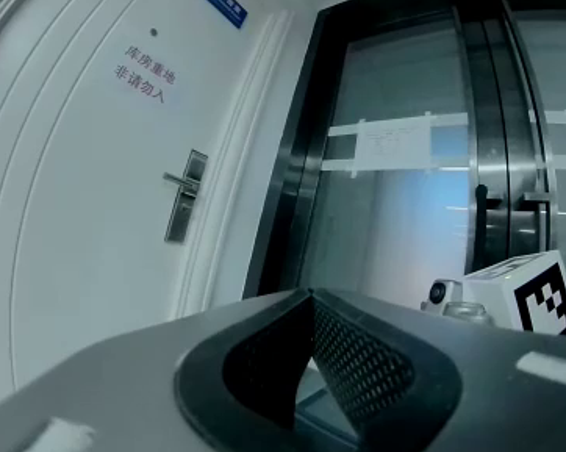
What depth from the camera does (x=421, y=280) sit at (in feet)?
2.434

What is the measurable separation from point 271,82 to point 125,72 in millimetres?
655

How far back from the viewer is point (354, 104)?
1053 millimetres

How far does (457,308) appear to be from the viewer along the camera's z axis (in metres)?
0.125

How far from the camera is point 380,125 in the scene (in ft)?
3.077

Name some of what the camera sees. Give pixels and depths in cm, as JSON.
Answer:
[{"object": "lock", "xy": [186, 196], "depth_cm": 82.4}]

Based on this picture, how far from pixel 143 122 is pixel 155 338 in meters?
0.799

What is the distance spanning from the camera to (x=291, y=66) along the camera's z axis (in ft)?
3.573

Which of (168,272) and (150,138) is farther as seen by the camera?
(168,272)

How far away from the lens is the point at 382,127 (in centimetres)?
93.4

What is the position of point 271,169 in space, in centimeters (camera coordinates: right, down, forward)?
(-5.8, -26.4, 108.7)

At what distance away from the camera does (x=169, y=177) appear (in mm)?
723

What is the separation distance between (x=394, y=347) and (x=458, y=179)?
2.932 ft

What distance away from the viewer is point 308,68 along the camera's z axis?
44.09 inches

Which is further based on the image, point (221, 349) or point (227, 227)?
point (227, 227)

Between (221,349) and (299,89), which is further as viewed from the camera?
(299,89)

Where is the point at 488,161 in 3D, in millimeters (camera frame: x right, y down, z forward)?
(719, -198, 625)

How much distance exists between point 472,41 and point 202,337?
137.4cm
